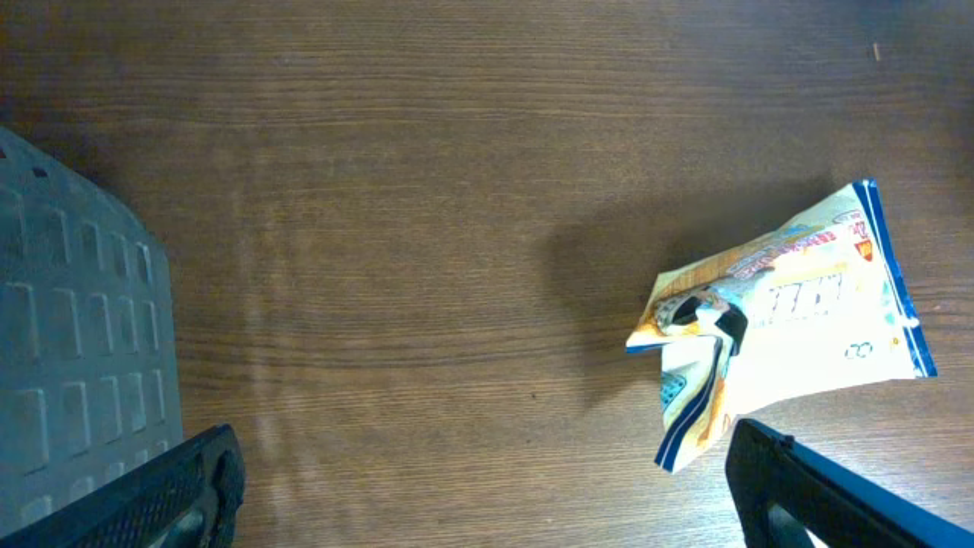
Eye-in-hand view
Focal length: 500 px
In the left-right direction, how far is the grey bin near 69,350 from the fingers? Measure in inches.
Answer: 6.9 left
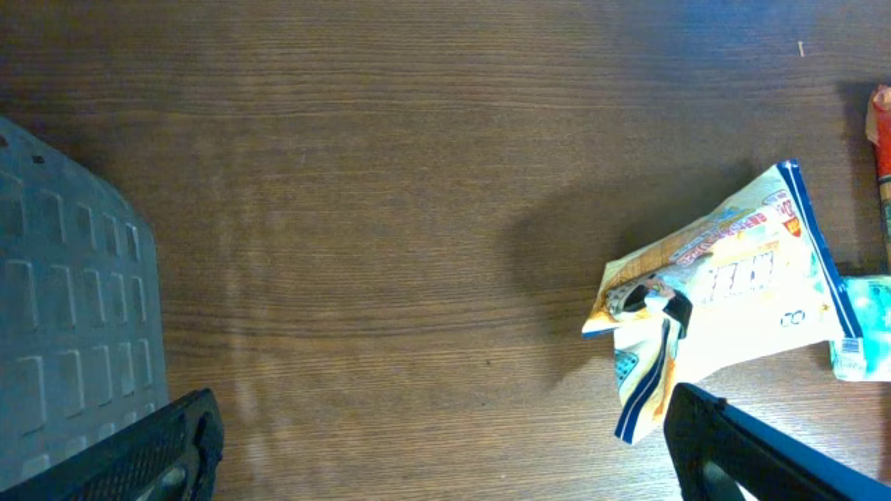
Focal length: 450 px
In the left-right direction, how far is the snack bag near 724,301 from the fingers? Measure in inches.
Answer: 7.3 right
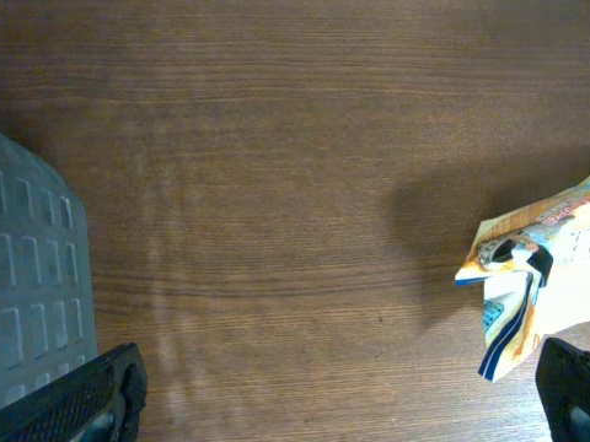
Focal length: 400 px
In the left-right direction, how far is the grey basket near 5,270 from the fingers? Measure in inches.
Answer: 6.9 left
